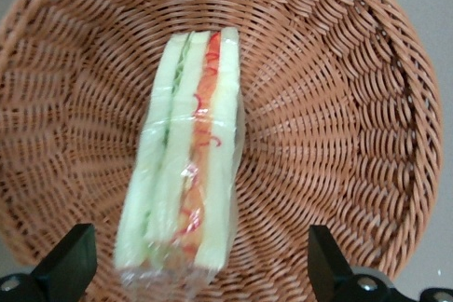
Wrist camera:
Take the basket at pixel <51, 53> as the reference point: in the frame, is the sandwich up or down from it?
Down.
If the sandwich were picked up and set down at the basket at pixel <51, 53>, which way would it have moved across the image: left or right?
Left.
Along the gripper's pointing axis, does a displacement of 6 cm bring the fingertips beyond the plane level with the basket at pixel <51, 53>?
Nope.
